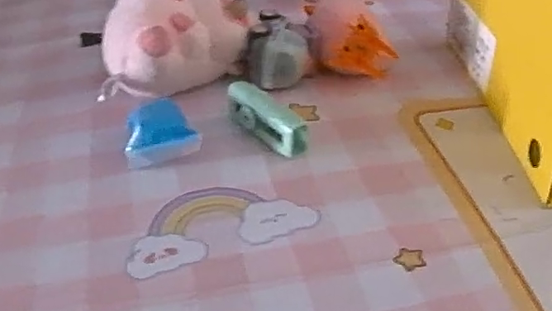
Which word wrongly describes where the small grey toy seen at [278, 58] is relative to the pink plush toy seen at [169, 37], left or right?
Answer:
left
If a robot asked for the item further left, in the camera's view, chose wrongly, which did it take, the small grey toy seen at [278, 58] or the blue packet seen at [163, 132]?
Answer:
the small grey toy
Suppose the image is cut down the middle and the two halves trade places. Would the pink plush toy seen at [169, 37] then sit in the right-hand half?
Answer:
yes
